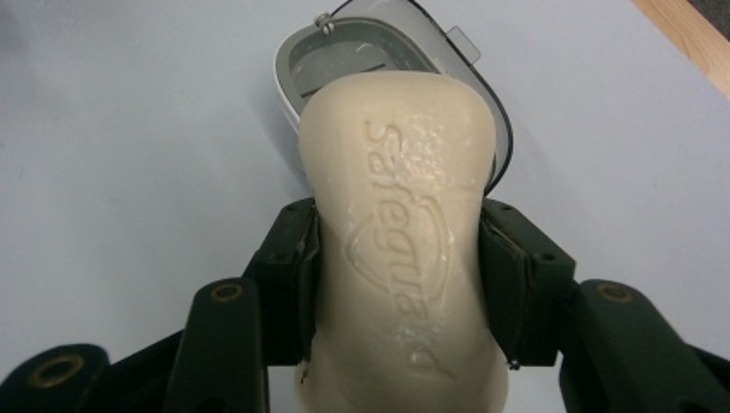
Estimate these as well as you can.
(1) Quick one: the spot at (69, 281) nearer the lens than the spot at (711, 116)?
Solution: Yes
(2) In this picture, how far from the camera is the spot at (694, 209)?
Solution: Approximately 22.6 cm
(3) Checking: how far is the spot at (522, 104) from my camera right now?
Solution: Approximately 24.1 cm
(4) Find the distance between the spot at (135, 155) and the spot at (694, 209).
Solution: Approximately 34.1 cm
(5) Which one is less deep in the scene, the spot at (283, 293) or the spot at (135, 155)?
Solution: The spot at (283, 293)
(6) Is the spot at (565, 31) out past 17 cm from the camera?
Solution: Yes
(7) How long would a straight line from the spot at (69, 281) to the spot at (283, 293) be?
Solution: Approximately 20.6 cm
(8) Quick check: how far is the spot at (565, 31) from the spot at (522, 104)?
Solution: Approximately 6.6 cm
